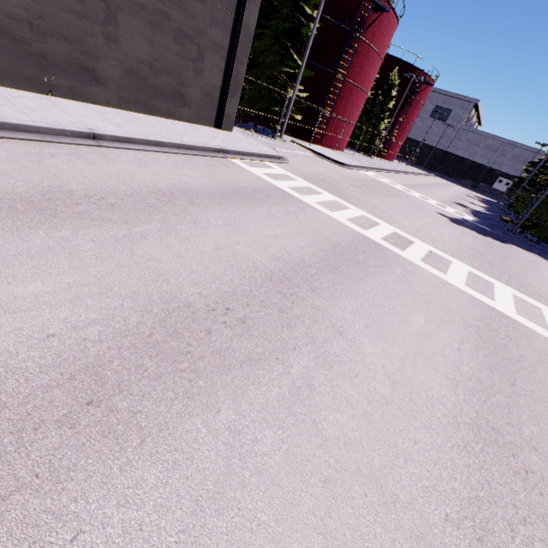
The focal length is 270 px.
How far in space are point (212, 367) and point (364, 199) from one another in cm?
1278

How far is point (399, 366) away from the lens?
4.19 metres

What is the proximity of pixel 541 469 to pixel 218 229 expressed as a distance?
627 cm

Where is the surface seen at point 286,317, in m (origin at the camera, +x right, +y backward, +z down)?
(0.19, -4.30, 0.68)

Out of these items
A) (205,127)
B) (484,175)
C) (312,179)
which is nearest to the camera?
(312,179)

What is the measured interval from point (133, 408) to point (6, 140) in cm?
748

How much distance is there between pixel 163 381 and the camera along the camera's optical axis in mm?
2826

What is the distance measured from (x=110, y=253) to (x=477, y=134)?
8037 cm

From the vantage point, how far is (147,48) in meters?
11.1

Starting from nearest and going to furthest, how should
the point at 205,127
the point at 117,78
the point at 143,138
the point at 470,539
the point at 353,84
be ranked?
the point at 470,539 → the point at 143,138 → the point at 117,78 → the point at 205,127 → the point at 353,84

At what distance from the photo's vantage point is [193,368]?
3055 mm

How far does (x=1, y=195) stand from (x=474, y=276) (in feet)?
39.9

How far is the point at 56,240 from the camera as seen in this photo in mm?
4070

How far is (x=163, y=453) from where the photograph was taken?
7.61 ft

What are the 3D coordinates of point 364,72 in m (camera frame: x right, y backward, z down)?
(8.78, -26.62, -19.59)

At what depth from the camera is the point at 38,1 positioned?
27.5ft

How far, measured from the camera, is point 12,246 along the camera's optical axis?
3.69 meters

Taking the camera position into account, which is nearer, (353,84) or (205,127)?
(205,127)

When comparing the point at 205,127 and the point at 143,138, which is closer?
the point at 143,138

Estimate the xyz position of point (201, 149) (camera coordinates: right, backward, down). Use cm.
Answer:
(-289, -1096, -498)

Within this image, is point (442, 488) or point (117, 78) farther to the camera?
point (117, 78)

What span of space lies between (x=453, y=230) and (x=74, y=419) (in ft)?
55.8

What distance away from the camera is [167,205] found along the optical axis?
20.4 ft
